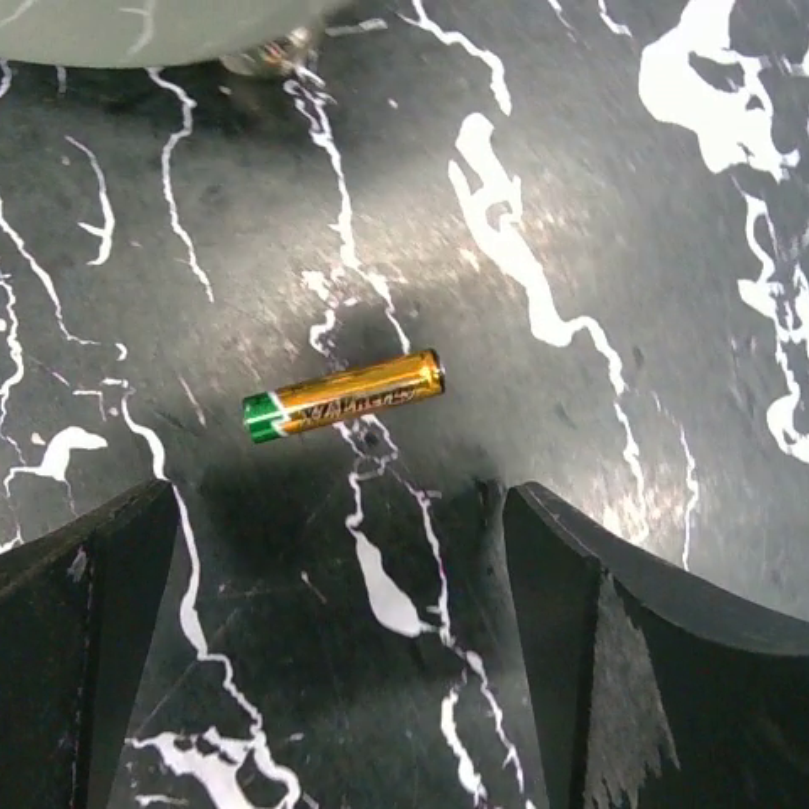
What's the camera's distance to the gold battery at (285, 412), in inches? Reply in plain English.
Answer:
The camera sees the gold battery at (285, 412) at a depth of 6.2 in.
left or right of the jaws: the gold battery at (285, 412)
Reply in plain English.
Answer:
With the gripper as reference, the gold battery at (285, 412) sits to the left.
